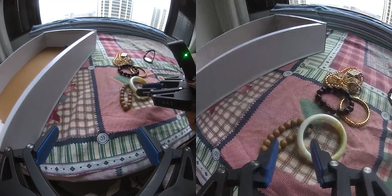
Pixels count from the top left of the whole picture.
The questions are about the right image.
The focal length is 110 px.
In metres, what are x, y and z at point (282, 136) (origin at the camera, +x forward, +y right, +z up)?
(0.175, -0.019, -0.062)

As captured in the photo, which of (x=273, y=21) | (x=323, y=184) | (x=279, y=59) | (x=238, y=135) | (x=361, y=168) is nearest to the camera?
(x=323, y=184)

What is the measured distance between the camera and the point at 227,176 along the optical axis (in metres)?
0.056

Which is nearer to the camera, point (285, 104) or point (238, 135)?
point (238, 135)

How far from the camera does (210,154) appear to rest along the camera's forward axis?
5.83 inches

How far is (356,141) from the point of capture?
0.154 meters

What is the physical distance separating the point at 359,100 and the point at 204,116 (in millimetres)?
354

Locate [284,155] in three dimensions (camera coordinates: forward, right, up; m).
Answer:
(0.153, -0.015, -0.086)

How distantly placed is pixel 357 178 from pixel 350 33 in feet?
1.946

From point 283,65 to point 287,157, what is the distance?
0.230 meters

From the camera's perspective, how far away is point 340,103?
202 mm

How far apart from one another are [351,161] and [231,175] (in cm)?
15.9

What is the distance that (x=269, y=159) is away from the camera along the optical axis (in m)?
0.075

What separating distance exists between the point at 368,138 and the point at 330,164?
13.7 centimetres

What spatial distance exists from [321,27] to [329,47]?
0.107m

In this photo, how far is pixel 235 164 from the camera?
0.454 ft

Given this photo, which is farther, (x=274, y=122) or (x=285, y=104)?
(x=285, y=104)

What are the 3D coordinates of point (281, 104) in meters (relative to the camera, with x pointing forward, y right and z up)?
(0.214, -0.023, -0.013)

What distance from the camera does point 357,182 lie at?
0.054 meters

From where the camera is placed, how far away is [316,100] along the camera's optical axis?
216 mm

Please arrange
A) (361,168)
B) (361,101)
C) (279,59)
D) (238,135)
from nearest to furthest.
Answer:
1. (361,168)
2. (238,135)
3. (361,101)
4. (279,59)

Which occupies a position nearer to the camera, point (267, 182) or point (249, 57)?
point (267, 182)

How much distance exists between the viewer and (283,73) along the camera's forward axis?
278 mm
